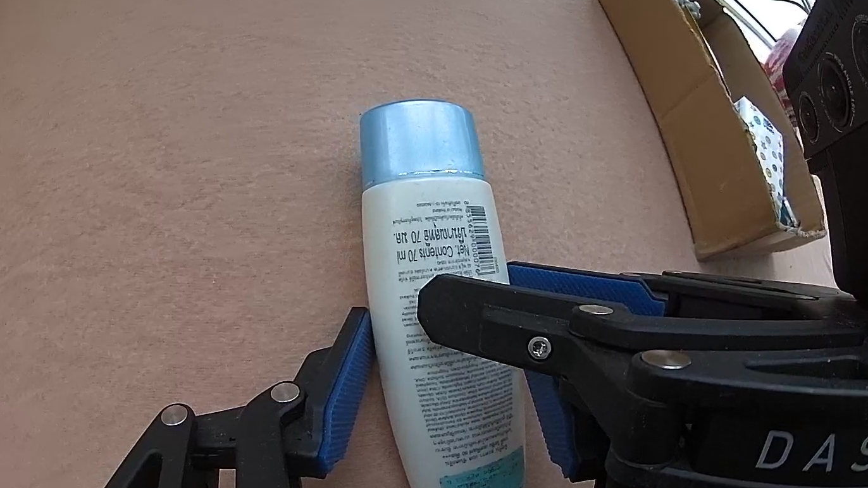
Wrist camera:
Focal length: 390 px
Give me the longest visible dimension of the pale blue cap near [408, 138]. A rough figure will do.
close to 40 millimetres
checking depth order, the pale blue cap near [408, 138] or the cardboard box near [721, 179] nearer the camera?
It looks like the pale blue cap is nearer.
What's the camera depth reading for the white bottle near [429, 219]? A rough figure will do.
114 millimetres, roughly.
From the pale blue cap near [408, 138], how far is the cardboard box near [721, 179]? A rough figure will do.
Estimated: 190 millimetres.
